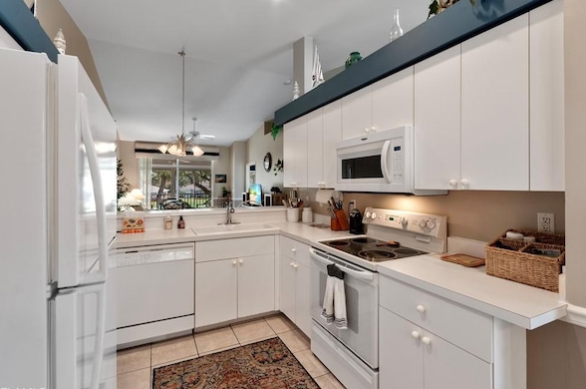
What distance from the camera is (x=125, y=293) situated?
2.29 metres

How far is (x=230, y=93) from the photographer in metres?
5.16

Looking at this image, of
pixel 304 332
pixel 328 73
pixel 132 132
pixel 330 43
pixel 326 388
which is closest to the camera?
pixel 326 388

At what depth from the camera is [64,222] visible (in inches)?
31.2

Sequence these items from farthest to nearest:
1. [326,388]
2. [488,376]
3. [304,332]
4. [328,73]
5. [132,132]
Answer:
[132,132] → [328,73] → [304,332] → [326,388] → [488,376]

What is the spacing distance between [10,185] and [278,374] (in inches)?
76.5

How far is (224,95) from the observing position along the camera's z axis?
206 inches

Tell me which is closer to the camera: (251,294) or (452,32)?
(452,32)

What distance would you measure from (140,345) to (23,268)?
208 cm

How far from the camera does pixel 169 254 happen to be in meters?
2.41

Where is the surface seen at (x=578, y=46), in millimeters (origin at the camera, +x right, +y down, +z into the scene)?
(1035, -536, 1009)

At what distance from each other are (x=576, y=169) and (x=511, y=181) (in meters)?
0.25

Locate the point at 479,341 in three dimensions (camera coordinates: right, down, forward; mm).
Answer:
(732, 575, 1103)

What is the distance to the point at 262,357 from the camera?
2232 mm

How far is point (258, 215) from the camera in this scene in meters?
3.38

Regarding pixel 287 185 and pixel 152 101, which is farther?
pixel 152 101

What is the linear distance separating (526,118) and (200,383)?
7.96ft

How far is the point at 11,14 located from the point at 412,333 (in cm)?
222

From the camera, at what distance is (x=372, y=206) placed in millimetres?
2533

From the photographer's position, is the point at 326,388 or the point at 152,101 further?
the point at 152,101

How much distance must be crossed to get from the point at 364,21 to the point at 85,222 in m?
2.69

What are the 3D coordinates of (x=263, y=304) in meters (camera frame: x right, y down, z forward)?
(-0.28, 1.07, 2.77)

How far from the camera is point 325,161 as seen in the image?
8.71 ft
